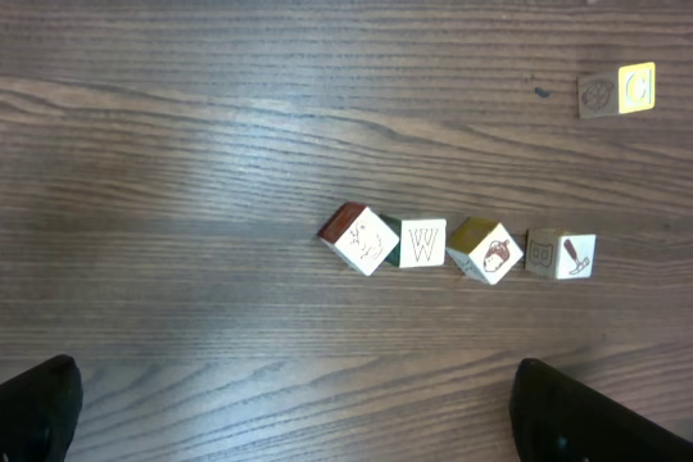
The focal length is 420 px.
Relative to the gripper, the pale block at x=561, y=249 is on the right.
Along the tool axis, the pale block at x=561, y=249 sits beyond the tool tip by 17.4 centimetres.
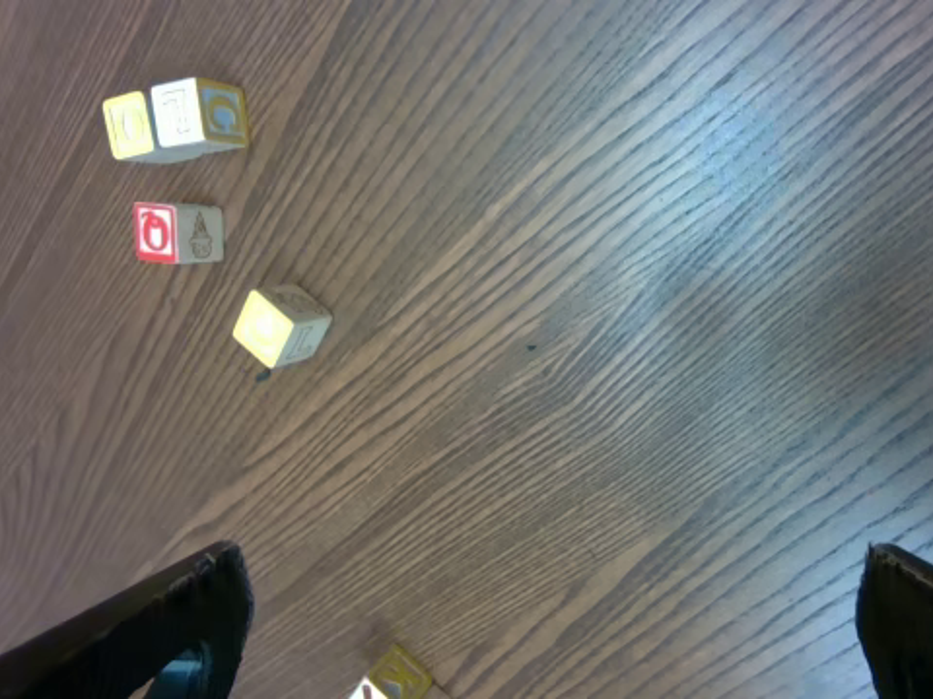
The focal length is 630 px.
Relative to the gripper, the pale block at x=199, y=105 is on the left.
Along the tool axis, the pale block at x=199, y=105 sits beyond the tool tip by 25.2 centimetres.
